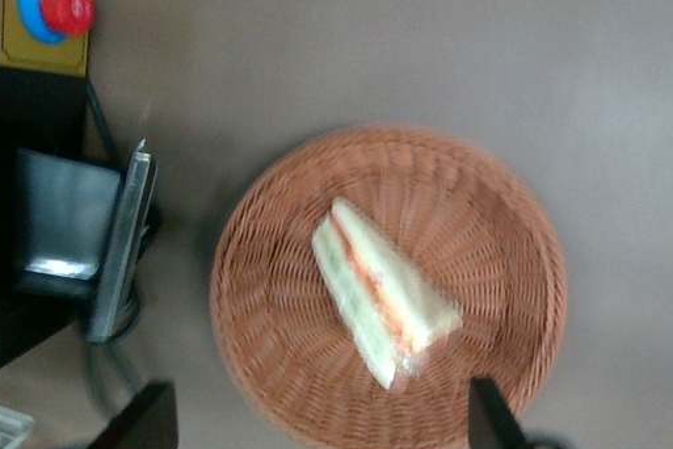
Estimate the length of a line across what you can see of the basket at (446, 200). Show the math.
Physical size ≈ 28.9 cm
Edges: (239, 387), (534, 200)
Size in the image = sqrt((534 - 239)^2 + (387 - 200)^2) = 349 px
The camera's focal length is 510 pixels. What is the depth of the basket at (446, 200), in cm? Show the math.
Depth = focal length * physical size / size in the image = 510 * 28.9 / 349 = 42.2 cm
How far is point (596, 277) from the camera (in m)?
0.464
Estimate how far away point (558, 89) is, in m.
0.433
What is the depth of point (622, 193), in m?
0.449
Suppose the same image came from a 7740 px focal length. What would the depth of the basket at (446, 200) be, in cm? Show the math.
Depth = focal length * physical size / size in the image = 7740 * 28.9 / 349 = 640.9 cm
